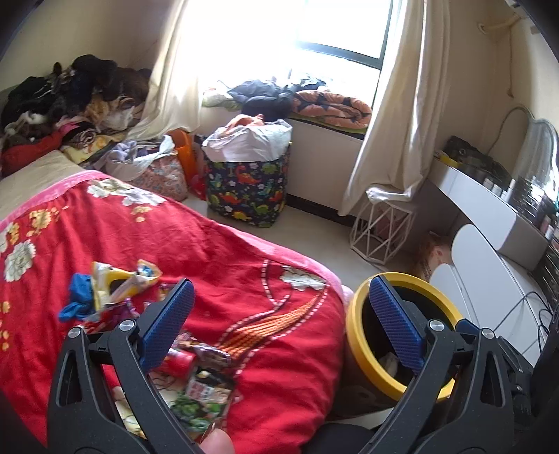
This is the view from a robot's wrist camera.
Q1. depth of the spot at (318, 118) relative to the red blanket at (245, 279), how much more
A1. 97.6 centimeters.

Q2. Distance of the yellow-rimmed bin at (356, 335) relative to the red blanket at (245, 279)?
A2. 18.5 centimeters.

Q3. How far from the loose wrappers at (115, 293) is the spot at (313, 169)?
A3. 140.5 centimeters.

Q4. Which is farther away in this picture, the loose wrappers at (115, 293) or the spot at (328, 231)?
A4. The spot at (328, 231).

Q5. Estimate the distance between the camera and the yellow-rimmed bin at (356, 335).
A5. 24.4 centimeters.

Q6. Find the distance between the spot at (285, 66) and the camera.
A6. 163.3 centimeters.

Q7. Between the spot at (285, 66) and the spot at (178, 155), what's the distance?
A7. 129.1 centimeters.

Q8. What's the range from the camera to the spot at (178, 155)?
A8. 134.2 centimeters.

